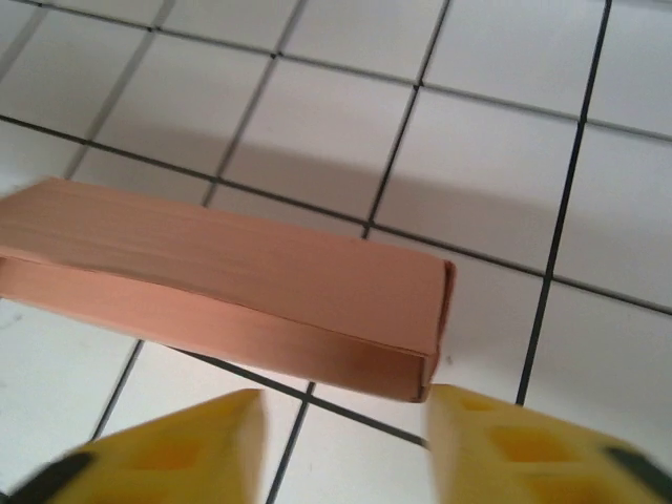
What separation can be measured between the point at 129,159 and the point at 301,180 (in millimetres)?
117

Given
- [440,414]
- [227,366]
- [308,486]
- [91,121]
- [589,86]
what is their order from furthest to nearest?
[91,121] → [589,86] → [227,366] → [308,486] → [440,414]

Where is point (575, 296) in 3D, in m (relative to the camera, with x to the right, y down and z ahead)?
(0.125, 0.021, 0.214)

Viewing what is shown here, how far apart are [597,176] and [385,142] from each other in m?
0.122

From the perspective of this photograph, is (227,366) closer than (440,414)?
No

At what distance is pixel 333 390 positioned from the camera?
0.213 metres

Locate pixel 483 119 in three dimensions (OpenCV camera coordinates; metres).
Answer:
(0.090, -0.084, 0.251)

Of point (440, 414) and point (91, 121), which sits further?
point (91, 121)

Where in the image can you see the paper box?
(240,273)

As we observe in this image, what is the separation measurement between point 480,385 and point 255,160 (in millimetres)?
183

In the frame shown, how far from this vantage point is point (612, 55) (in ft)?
0.839

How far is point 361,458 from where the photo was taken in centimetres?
20.1

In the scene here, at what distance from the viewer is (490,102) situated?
0.254 m

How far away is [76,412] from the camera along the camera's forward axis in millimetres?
223

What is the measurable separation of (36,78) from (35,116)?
0.111ft

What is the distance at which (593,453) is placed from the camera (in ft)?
0.202

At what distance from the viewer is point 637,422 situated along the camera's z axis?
19.4 centimetres

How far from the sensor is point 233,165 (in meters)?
0.260
